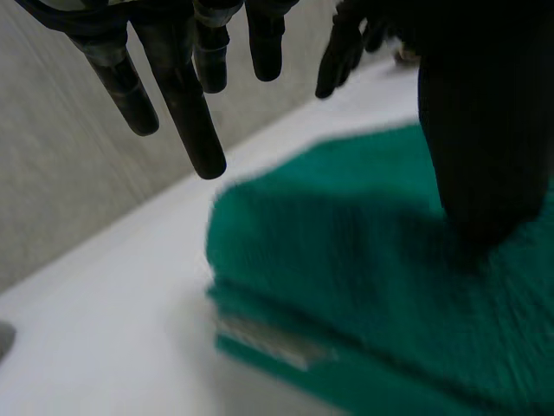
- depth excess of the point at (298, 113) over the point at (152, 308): 469 mm
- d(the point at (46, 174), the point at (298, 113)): 488 mm
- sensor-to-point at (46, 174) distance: 547 mm
